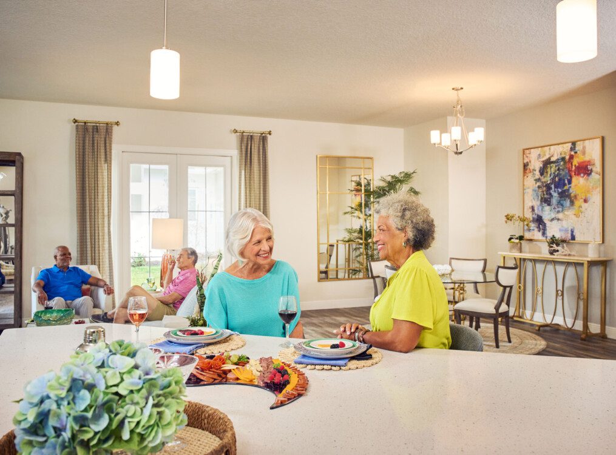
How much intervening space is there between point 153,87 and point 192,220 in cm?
480

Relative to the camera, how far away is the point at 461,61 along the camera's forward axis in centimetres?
468

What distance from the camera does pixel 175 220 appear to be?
5.89 m

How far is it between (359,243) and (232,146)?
2.48 metres

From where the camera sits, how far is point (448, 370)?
1.51 metres

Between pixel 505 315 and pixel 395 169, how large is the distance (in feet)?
11.7

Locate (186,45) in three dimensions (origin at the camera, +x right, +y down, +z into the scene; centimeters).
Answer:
(-105, -157, 427)

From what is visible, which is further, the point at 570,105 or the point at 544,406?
the point at 570,105

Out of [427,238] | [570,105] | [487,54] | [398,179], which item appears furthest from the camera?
[398,179]

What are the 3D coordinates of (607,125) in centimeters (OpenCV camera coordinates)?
(337, -115, 559)

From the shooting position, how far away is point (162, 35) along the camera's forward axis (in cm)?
402

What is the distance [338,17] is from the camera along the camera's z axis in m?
3.71

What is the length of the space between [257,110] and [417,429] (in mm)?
6065

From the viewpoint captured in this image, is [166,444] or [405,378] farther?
[405,378]

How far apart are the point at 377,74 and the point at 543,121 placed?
8.72ft

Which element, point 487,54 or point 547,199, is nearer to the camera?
point 487,54

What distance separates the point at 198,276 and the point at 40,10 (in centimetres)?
221

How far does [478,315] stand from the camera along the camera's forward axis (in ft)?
16.3

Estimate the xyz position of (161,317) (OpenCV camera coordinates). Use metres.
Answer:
(-1.34, 0.83, 4.55)

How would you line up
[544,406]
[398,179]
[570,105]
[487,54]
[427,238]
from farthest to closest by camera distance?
[398,179] → [570,105] → [487,54] → [427,238] → [544,406]

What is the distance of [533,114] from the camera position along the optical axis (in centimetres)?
650

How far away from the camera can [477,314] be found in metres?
4.96

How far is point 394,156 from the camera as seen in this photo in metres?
8.04
